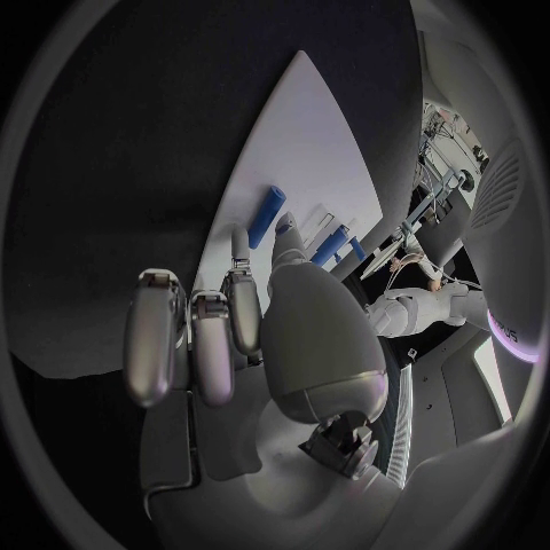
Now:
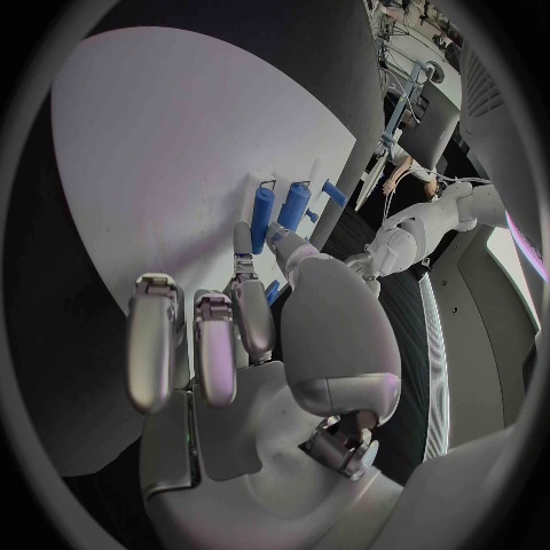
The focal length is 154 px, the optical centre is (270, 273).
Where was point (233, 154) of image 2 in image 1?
[322, 185]
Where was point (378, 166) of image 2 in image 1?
[391, 248]
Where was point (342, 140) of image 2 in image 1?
[373, 211]
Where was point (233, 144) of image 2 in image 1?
[324, 180]
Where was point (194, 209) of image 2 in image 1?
[290, 201]
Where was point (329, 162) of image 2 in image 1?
[360, 223]
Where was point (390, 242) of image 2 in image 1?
[387, 308]
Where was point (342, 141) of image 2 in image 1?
[373, 212]
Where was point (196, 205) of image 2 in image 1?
[292, 200]
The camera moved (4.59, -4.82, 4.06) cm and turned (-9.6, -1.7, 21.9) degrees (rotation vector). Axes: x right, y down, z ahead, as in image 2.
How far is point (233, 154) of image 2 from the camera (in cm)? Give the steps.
In image 1: (322, 185)
Lens distortion: too large to triangulate
Estimated depth ≈ 8.7 cm
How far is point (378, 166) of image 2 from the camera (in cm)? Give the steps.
In image 1: (391, 248)
Lens distortion: too large to triangulate
Estimated depth ≈ 114.3 cm
